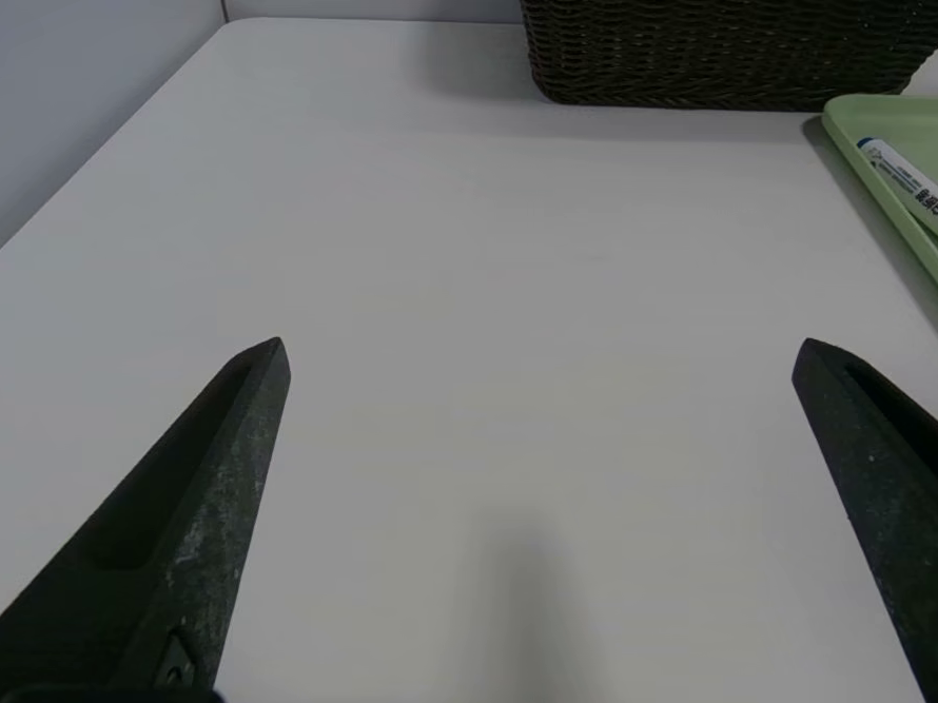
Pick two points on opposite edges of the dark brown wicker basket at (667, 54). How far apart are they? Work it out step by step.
Real size ≈ 23.6 cm
Edges: (530, 55), (929, 55)
Apparent size = 929 - 530 = 399 px
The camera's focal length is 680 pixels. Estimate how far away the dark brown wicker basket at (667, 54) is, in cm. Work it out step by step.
Distance = focal length * real size / apparent size = 680 * 23.6 / 399 = 40.2 cm
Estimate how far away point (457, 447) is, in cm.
23.5
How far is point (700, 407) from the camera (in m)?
0.25
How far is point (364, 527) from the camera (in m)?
0.21
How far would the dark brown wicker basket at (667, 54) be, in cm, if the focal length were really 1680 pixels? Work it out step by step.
Distance = focal length * real size / apparent size = 1680 * 23.6 / 399 = 99.4 cm
